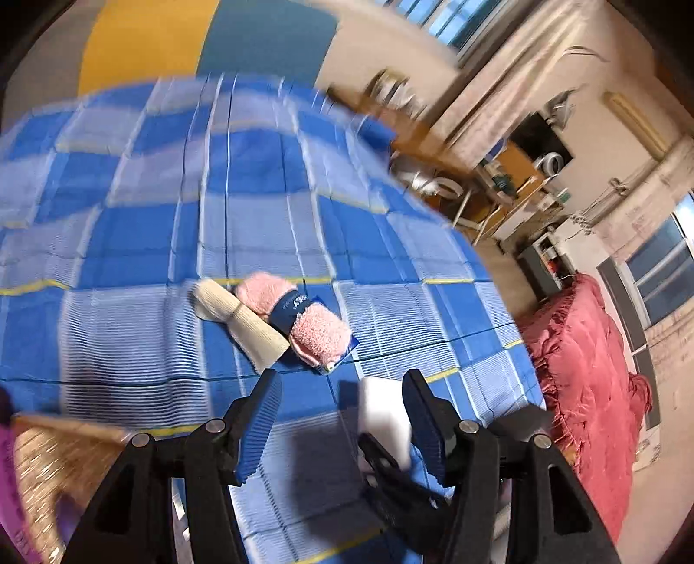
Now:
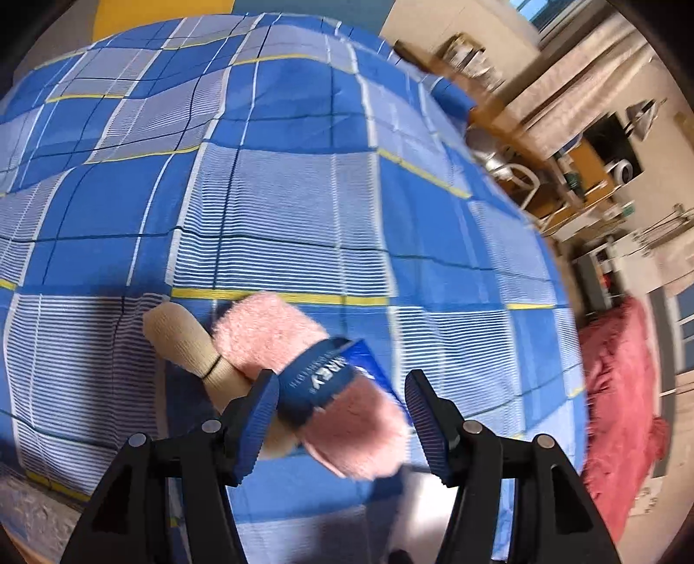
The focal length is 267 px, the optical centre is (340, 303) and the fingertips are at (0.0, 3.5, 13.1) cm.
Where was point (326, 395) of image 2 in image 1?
[301, 308]
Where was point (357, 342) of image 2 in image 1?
[316, 297]
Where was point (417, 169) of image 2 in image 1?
[343, 199]
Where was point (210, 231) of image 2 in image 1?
[218, 247]
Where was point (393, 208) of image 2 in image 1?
[329, 225]
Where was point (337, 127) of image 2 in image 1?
[288, 177]
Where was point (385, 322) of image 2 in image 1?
[332, 291]
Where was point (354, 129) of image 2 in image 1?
[299, 177]
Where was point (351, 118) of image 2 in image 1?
[297, 171]
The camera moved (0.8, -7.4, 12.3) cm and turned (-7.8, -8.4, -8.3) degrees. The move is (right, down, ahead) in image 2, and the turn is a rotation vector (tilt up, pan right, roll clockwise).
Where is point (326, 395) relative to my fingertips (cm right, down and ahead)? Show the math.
Same point in image 1: (301, 308)
Lens distortion: small
Without the rotation = (301, 308) rotated by (7.8, 8.4, 8.3) degrees = (343, 269)
Shift in y = 269 − 395 = -126 px
Pixels from centre = 269 − 303 = -34 px
Depth = (focal length × move down − pixels from centre × move ahead) ÷ shift = (267 × (-7.4) − (-34) × 12.3) ÷ (-126) = (-1975.8 − (-418.2)) ÷ (-126) = -1557.6 ÷ (-126) = 12.4 cm
Right of the camera ≈ -0.7 cm
Down from the camera ≈ 4.5 cm
Offset = (right, down, depth) − fingertips = (-0.7, 4.5, 12.4) − (0.0, 3.5, 13.1) = (-0.7, 1.0, -0.7) cm
If I closed now, would that point be between the fingertips? yes
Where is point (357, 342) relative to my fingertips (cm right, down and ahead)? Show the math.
Same point in image 1: (316, 297)
Lens distortion: small
Without the rotation = (316, 297) rotated by (7.8, 8.4, 8.3) degrees = (359, 260)
Shift in y = 260 − 342 = -82 px
Pixels from centre = 260 − 303 = -43 px
Depth = (focal length × move down − pixels from centre × move ahead) ÷ shift = (267 × (-7.4) − (-43) × 12.3) ÷ (-82) = (-1975.8 − (-528.9)) ÷ (-82) = -1446.9 ÷ (-82) = 17.6 cm
Right of the camera = (x − centre x) × depth ÷ focal length = (357 − 340) × 17.6 ÷ 267 = 1.1 cm
Down from the camera = (y − centre y) × depth ÷ focal length = (342 − 303) × 17.6 ÷ 267 = 2.6 cm
Offset = (right, down, depth) − fingertips = (1.1, 2.6, 17.6) − (0.0, 3.5, 13.1) = (1.1, -0.9, 4.5) cm
If I closed now, would that point be between the fingertips? no
